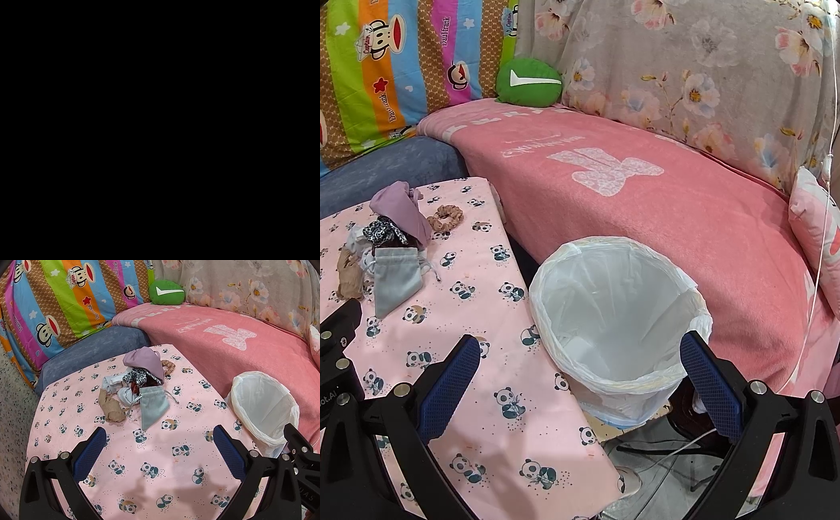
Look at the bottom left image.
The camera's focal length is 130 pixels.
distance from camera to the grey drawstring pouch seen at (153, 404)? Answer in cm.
28.5cm
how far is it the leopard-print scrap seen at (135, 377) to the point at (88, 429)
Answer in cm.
18.6cm
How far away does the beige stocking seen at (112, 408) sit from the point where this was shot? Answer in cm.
29.7cm
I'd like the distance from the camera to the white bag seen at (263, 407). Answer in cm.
37.9cm
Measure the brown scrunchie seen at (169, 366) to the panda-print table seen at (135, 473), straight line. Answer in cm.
32.2cm
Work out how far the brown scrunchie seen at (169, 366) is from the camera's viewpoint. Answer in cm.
41.5cm
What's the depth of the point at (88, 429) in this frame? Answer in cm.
29.2cm
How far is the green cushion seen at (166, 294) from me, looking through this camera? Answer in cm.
97.9cm
